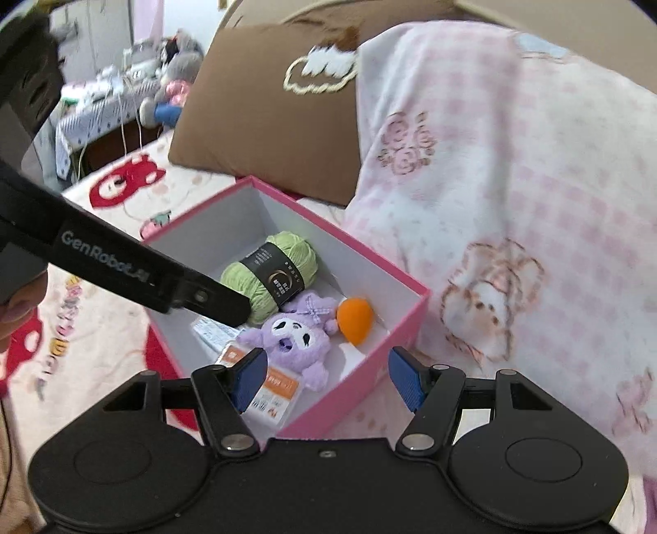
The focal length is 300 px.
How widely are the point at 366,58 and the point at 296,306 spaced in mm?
320

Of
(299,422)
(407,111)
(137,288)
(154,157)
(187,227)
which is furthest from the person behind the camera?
(154,157)

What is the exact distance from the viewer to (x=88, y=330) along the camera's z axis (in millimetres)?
363

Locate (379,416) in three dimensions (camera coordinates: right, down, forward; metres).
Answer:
(0.054, 0.136, 0.292)

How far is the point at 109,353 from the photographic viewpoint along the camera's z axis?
33.8cm

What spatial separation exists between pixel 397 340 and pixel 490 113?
0.234 m

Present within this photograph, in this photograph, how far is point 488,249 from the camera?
0.260 meters

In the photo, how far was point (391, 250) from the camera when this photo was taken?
311 millimetres

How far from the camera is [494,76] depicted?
0.214 m

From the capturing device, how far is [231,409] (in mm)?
70

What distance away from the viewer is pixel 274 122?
0.466 meters

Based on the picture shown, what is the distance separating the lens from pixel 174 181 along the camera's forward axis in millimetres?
624

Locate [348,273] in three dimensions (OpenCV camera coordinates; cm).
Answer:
(2.4, -1.3, 34.7)

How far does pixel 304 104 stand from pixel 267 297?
0.309 m

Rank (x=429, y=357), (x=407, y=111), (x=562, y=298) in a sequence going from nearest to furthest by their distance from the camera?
(x=562, y=298) → (x=407, y=111) → (x=429, y=357)

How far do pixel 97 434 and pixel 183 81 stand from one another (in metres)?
1.342

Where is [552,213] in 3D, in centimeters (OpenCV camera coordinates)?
(20.8, -6.6, 22.1)

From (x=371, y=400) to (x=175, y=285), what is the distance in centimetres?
25.3

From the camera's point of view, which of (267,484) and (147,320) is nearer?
(267,484)

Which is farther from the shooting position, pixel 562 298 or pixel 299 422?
pixel 562 298

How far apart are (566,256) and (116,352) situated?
537 mm

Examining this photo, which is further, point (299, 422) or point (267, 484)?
point (299, 422)

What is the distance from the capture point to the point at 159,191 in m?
0.604
